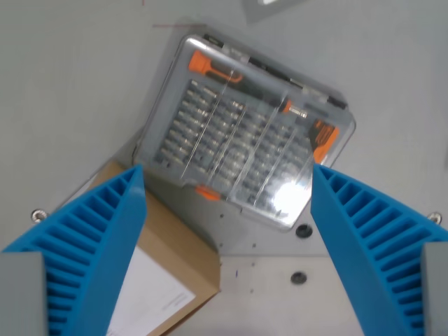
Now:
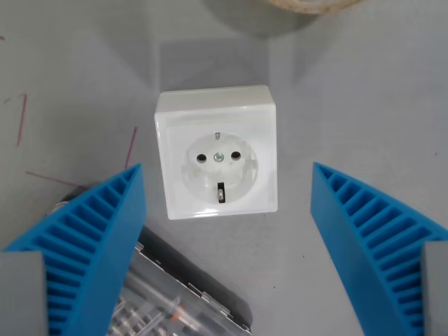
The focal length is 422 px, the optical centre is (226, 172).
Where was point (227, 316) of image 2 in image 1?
[327, 100]
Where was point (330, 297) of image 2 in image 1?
[408, 67]
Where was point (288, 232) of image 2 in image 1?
[358, 17]
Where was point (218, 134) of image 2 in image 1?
out of view
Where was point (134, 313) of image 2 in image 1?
[256, 114]
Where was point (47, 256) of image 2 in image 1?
on the gripper
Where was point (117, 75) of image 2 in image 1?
out of view
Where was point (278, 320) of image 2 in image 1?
[369, 101]
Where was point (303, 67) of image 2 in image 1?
out of view
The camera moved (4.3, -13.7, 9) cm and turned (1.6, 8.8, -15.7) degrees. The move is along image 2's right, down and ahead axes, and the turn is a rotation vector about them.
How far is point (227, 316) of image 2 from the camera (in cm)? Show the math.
In image 1: (327, 100)
Lens distortion: small
Without the rotation = (327, 100) rotated by (-1.6, -8.8, 15.7) degrees = (274, 134)
Shift in y = 134 - 316 = -182 px
Pixels from centre = 134 - 172 = -38 px
Depth = (focal length * move down - pixels from centre * move ahead) / shift = (422 * (-13.7) - (-38) * 9) / (-182) = (-5781.4 - (-342)) / (-182) = -5439.4 / (-182) = 29.9 cm
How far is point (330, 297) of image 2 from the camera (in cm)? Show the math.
In image 1: (408, 67)
Lens distortion: small
Without the rotation = (408, 67) rotated by (-1.6, -8.8, 15.7) degrees = (354, 126)
Shift in y = 126 - 297 = -171 px
Pixels from centre = 126 - 172 = -46 px
Depth = (focal length * move down - pixels from centre * move ahead) / shift = (422 * (-13.7) - (-46) * 9) / (-171) = (-5781.4 - (-414)) / (-171) = -5367.4 / (-171) = 31.4 cm
